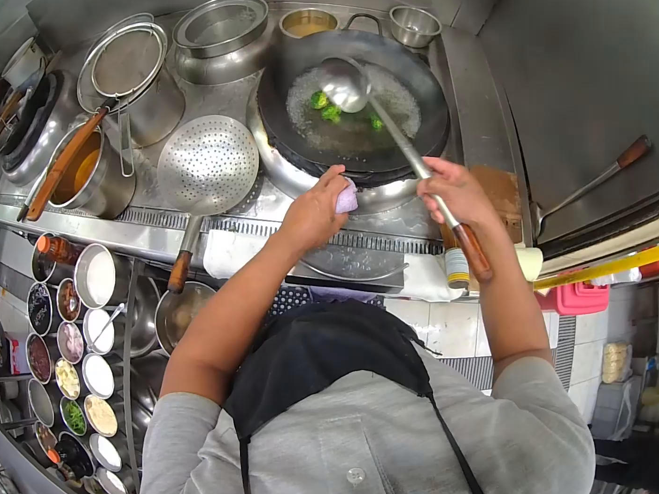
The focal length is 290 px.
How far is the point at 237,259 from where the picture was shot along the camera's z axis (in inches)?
23.95

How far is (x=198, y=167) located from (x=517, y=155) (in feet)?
2.90

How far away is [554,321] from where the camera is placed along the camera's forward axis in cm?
140.4

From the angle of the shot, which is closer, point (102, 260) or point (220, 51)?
point (102, 260)

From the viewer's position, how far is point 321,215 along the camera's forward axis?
43.1 cm

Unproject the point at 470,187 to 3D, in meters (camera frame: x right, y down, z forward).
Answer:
(0.194, -0.081, 0.357)

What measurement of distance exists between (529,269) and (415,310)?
2.729 ft

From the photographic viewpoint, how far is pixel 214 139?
0.66 metres

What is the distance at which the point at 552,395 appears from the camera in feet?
0.68

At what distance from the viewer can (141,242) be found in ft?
1.95

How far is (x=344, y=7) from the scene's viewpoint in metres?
0.83

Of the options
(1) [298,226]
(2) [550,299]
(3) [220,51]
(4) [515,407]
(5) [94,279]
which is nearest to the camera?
(4) [515,407]

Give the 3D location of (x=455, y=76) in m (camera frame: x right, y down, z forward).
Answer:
(0.414, -0.558, 0.761)

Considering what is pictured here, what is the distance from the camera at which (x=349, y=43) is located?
0.63 metres

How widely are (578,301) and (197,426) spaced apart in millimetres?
1327

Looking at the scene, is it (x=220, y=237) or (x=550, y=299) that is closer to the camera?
(x=220, y=237)

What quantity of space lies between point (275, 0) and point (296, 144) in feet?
2.51

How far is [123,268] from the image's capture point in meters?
0.59

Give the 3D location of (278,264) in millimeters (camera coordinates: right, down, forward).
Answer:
(-72, 24, 397)

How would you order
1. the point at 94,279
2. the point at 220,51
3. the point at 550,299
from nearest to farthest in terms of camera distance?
the point at 94,279, the point at 220,51, the point at 550,299

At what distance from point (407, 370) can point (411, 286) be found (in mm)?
405

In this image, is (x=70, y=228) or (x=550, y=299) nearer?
(x=70, y=228)

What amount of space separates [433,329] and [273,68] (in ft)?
4.43
